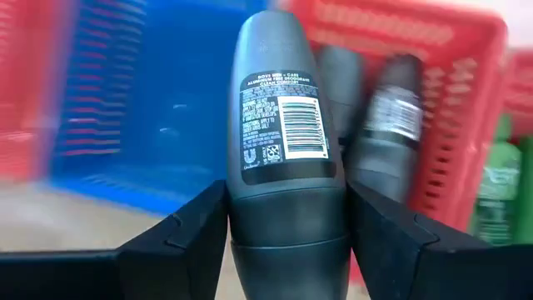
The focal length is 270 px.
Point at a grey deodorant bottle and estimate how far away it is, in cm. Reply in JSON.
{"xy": [286, 174], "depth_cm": 8.3}
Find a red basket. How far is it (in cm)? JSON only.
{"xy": [455, 37], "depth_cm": 14.5}
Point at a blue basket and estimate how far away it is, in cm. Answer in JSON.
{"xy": [139, 157], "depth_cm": 20.5}
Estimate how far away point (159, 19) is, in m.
0.199
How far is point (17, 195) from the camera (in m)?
0.219
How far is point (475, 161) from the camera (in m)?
0.136
